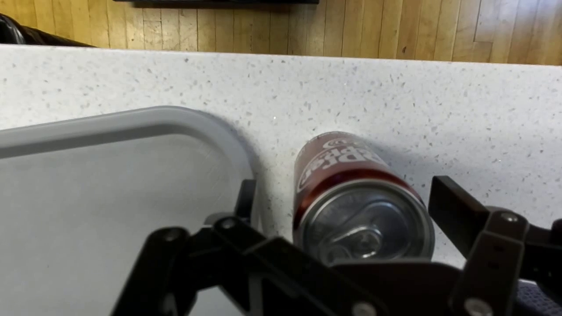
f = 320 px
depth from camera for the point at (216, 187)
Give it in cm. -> Somewhere near 23.1 cm.
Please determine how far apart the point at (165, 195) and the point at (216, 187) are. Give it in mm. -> Approximately 39 mm.
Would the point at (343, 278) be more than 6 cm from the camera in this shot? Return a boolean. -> true
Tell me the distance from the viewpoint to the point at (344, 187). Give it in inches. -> The depth is 4.8 in.
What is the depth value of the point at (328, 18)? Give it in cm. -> 100.3 cm.
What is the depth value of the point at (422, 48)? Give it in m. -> The camera is 1.012 m from the point at (422, 48).
